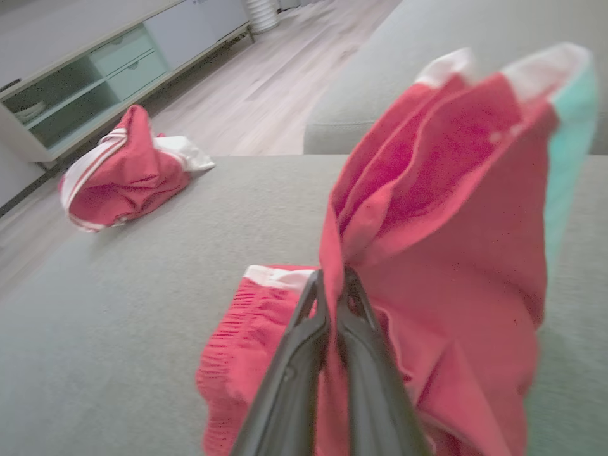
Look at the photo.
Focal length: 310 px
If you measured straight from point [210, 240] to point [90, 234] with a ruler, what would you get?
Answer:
~25.2 cm.
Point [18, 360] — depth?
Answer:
~32.8 cm.
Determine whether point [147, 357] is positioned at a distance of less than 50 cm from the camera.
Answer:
Yes.
